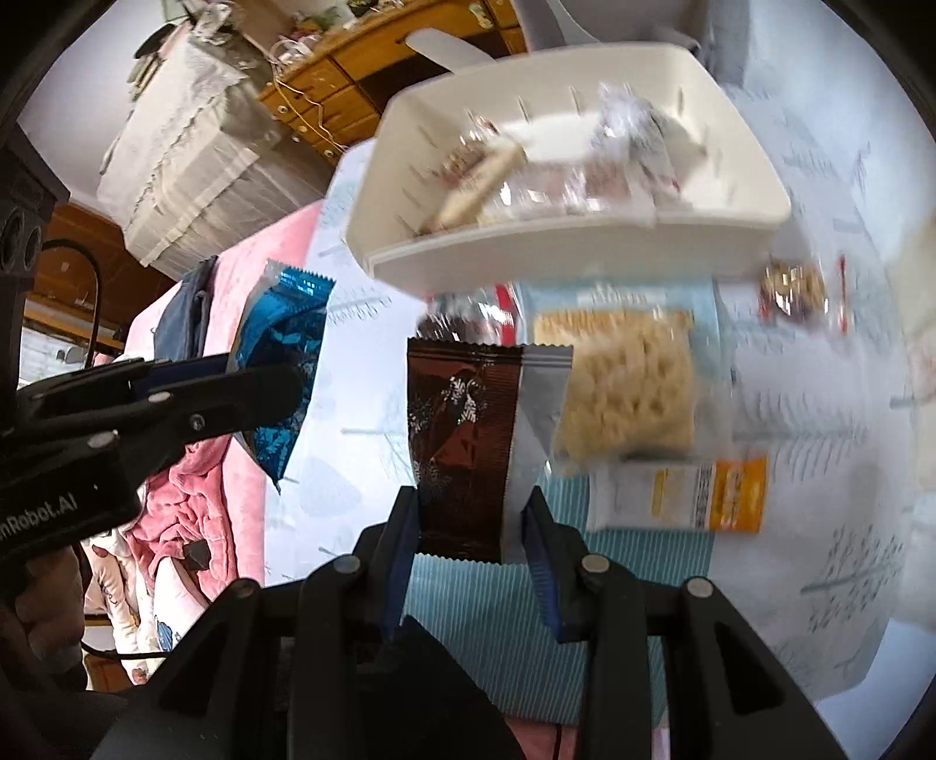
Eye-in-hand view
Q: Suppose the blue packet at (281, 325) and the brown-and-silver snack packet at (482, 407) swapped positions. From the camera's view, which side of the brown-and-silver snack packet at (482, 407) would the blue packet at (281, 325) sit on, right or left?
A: Right.
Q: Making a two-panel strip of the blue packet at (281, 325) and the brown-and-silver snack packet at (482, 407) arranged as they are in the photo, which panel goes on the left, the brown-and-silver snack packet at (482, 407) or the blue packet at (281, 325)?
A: The blue packet.
